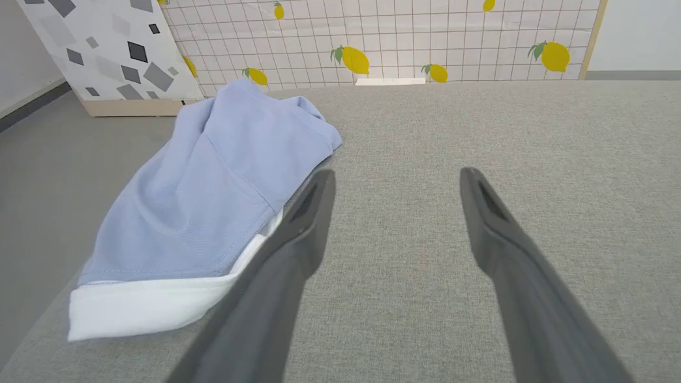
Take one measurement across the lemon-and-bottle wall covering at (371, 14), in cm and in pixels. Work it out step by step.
Real size ≈ 123.5 cm
Opposite edges: (165, 14), (596, 14)
Size in the image = 596 − 165 = 431 px
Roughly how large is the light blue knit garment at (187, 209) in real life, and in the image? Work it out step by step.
Real size ≈ 21.8 cm
Opposite edges: (125, 280), (285, 99)
Size in the image = √((285 − 125)² + (280 − 99)²) = 242 px
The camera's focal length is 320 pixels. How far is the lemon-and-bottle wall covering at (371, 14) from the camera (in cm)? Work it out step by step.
Distance = focal length × real size / size in the image = 320 × 123.5 / 431 = 91.7 cm
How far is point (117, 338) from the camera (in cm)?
21.8
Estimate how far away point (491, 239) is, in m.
0.080
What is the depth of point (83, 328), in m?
0.185
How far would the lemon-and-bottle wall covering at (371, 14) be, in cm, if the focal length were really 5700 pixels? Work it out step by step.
Distance = focal length × real size / size in the image = 5700 × 123.5 / 431 = 1633.3 cm
